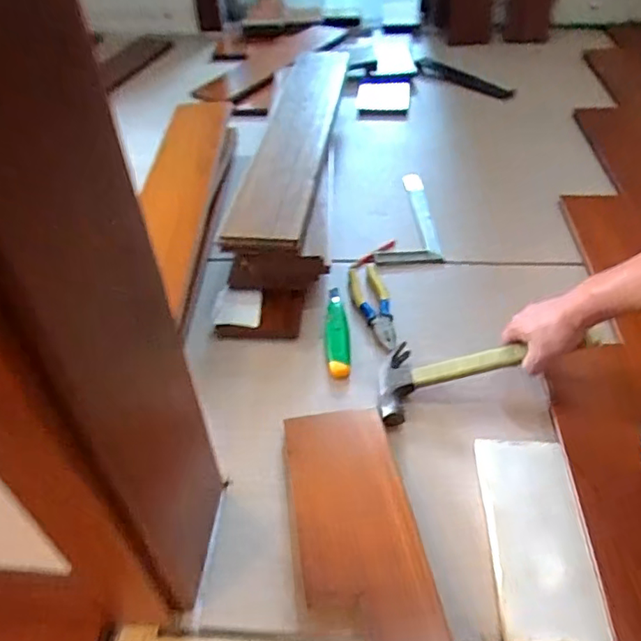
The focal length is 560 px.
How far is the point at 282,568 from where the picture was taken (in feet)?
2.021

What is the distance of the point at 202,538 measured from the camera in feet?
1.976

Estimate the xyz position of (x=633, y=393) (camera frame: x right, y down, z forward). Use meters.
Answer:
(0.439, 0.103, 0.780)

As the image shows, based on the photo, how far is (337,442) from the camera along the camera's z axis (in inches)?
27.71

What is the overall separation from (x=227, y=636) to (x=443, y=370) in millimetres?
408

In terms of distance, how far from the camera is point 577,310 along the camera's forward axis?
25.21 inches

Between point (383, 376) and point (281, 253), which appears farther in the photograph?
point (281, 253)

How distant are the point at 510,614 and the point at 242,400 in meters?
0.409

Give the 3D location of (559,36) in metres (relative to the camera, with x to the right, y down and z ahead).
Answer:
(0.839, -0.998, 1.977)

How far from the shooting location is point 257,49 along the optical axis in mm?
2025

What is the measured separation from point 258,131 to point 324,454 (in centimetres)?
93.9

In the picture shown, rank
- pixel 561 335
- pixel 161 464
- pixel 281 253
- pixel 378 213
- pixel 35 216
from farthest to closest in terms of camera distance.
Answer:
pixel 378 213 → pixel 281 253 → pixel 561 335 → pixel 161 464 → pixel 35 216

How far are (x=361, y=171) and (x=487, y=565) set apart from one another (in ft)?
3.065

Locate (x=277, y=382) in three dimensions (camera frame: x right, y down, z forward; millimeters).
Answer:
(-61, 89, 801)

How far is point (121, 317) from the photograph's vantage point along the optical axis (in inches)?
22.65

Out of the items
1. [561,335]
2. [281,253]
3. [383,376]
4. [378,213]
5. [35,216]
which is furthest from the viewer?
[378,213]

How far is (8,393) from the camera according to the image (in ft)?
0.981

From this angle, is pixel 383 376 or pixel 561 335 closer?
pixel 561 335

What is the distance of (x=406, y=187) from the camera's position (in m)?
1.201

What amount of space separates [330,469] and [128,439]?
0.238 meters

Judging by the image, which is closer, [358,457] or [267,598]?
[267,598]

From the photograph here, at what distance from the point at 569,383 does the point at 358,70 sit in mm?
1240

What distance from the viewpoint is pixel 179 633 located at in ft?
1.852
